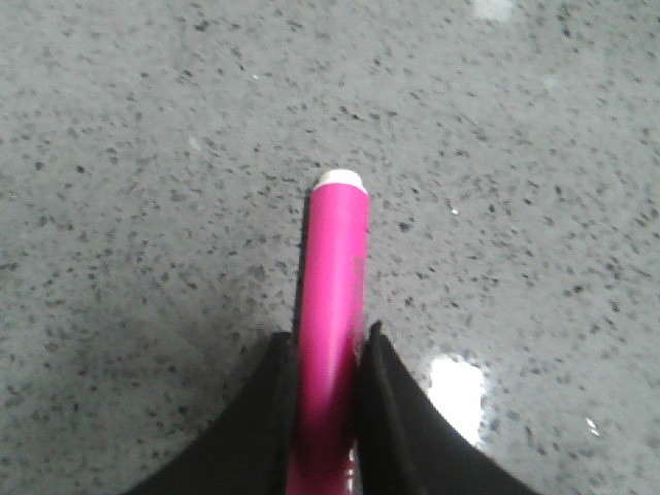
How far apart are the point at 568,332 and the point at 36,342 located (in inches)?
5.32

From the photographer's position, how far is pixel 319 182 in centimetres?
13.0

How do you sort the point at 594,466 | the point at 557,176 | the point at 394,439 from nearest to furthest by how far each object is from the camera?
the point at 394,439
the point at 594,466
the point at 557,176

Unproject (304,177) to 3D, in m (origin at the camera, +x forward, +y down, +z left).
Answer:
(0.144, -0.014, 0.007)

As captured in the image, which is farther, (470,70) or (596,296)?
(470,70)

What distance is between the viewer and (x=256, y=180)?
0.470 ft

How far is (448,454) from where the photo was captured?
0.230 feet

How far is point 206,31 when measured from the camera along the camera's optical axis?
6.22 inches

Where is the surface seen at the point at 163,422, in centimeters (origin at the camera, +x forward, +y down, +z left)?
(12.2, 4.7, 4.0)

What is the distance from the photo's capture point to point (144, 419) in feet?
0.401

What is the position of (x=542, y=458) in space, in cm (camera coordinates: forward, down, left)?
(12.5, 5.6, -5.2)

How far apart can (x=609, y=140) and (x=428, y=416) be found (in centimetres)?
11.4

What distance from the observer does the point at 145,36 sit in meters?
0.156

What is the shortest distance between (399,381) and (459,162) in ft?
0.256

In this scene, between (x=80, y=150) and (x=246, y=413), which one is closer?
(x=246, y=413)

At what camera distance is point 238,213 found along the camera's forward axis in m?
0.140

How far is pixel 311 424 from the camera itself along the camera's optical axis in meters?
0.107

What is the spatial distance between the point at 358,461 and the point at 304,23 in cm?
12.6

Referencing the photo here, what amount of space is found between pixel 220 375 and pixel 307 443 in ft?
0.102

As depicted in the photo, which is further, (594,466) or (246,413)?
(594,466)

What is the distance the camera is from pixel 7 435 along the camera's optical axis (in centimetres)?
11.9

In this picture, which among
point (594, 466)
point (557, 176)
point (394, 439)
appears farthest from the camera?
point (557, 176)
